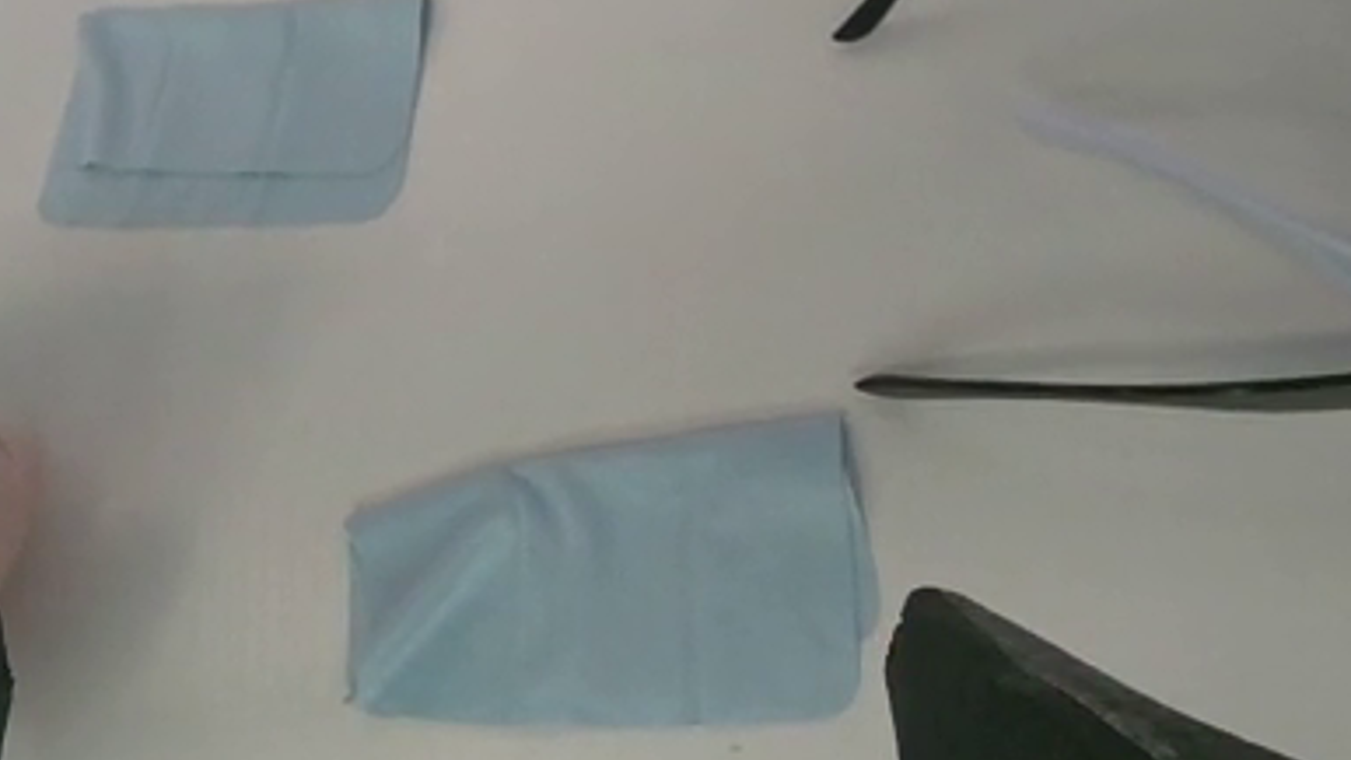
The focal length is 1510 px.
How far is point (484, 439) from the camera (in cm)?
40.4
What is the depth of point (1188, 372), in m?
0.333
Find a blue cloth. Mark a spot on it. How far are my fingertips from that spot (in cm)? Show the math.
Where the fingertips would meet: pixel (446, 620), depth ≈ 14.9 cm
Blue cloth: pixel (631, 583), depth ≈ 37.3 cm
Ahead = object depth - fingertip depth = 37.3 - 14.9 = 22.4 cm
Right of the fingertips ≈ 4.3 cm
Down from the fingertips ≈ 1.7 cm
Distance = sqrt(ahead^2 + right^2 + down^2) = sqrt(22.4^2 + 4.3^2 + 1.7^2) = 22.9 cm
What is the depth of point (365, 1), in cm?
46.5
